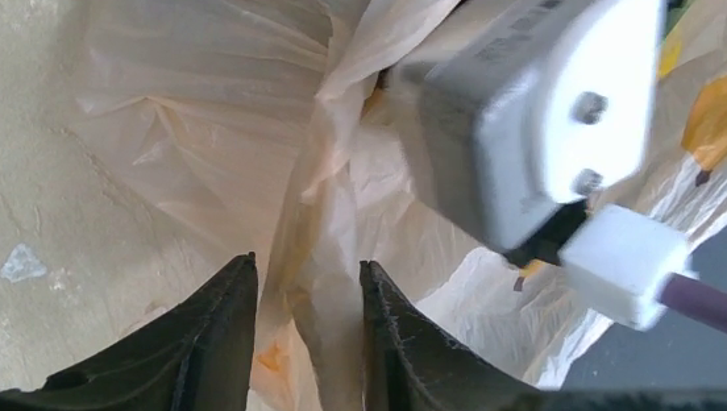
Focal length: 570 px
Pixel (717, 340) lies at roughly 25.7 in from the camera.
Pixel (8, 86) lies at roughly 8.7 in from the camera.
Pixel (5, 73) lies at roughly 8.6 in from the camera.
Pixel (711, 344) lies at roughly 25.4 in from the camera.
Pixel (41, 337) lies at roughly 10.0 in from the camera.
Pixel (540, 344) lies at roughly 7.7 in from the camera.
